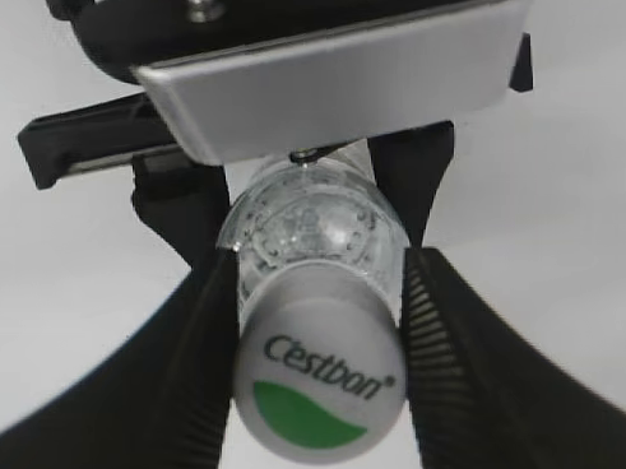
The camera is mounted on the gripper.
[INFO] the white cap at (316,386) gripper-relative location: Left 0.00 meters; down 0.01 meters; back 0.02 meters.
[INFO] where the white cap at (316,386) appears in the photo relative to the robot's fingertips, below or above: Below.
